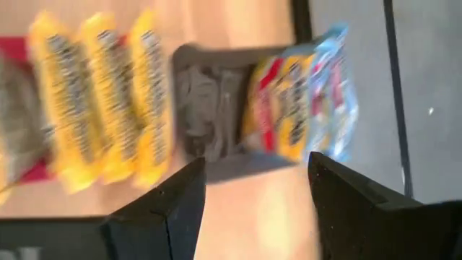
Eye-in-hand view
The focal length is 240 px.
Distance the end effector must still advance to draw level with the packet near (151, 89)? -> 0.088 metres.
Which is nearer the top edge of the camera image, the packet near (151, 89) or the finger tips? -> The packet near (151, 89).
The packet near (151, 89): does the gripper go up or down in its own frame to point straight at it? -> Up.
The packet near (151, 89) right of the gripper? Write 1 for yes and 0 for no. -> 0
